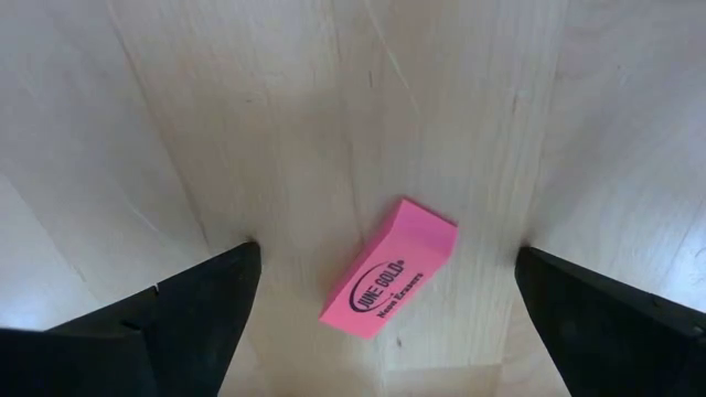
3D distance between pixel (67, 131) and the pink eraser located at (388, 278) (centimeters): 9
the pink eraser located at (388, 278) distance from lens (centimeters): 10
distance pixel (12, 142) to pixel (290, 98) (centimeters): 7
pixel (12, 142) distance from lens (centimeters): 9
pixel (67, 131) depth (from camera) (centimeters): 9
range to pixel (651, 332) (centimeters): 6
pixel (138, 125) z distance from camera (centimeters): 9
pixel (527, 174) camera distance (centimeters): 9
